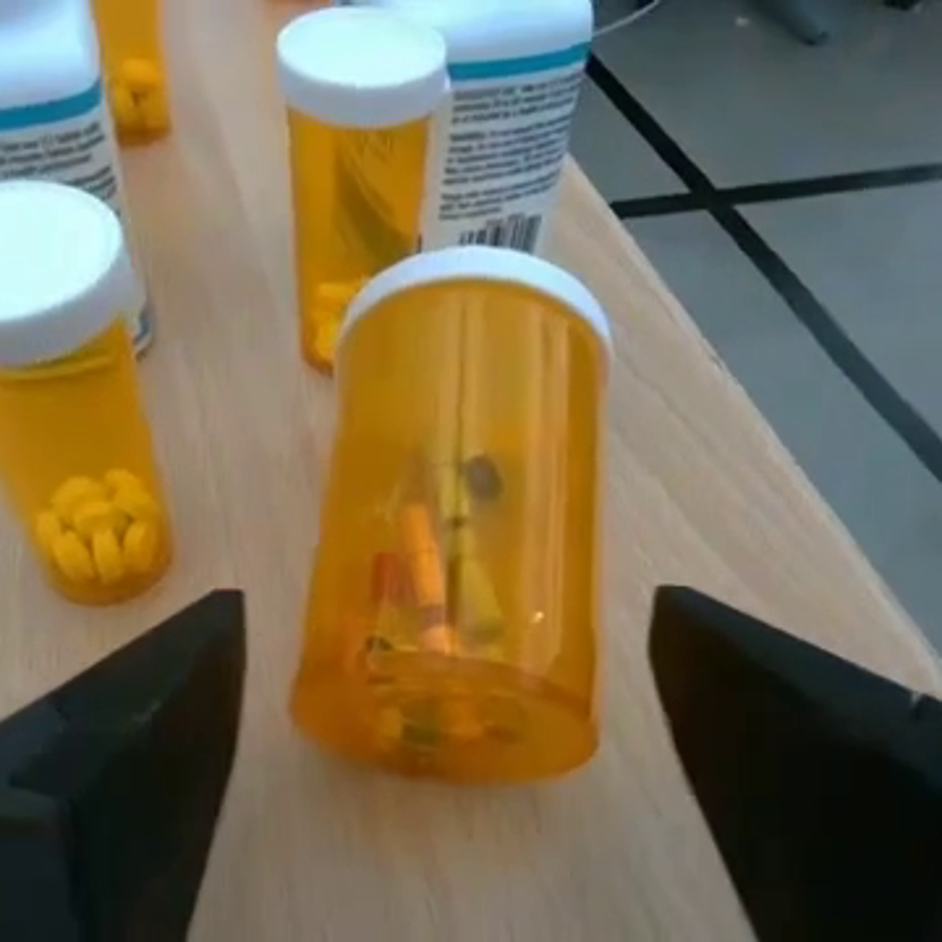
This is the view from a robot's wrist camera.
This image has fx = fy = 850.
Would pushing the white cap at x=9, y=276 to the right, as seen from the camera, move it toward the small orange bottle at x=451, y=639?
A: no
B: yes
B
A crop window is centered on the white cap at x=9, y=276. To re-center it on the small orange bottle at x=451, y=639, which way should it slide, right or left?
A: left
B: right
B
